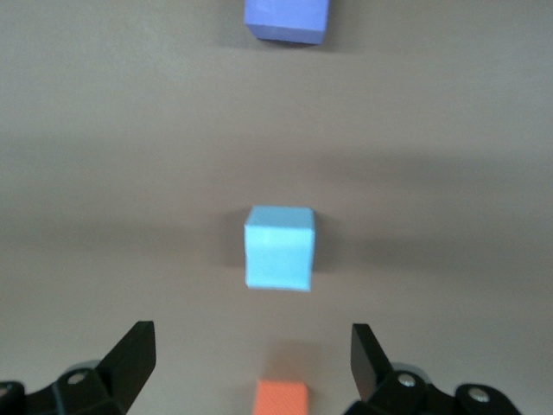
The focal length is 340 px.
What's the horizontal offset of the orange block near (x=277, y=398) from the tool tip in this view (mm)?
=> Right 12 mm.
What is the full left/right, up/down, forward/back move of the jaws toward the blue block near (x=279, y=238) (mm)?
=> Right 13 mm, up 17 mm and forward 140 mm.
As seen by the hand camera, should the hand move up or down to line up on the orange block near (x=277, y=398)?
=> Down.
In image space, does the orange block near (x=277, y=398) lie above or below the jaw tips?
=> Below.
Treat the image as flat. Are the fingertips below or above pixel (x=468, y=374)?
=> Above.
